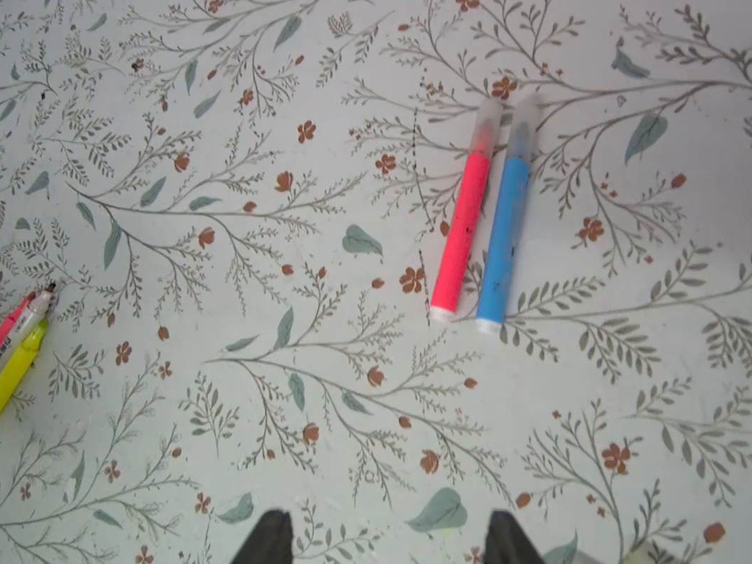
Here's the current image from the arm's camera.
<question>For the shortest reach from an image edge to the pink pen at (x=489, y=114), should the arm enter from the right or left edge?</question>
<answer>right</answer>
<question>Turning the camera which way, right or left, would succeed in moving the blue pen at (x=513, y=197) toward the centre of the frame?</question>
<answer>right</answer>
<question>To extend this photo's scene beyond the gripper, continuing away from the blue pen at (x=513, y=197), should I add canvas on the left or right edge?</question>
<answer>left</answer>
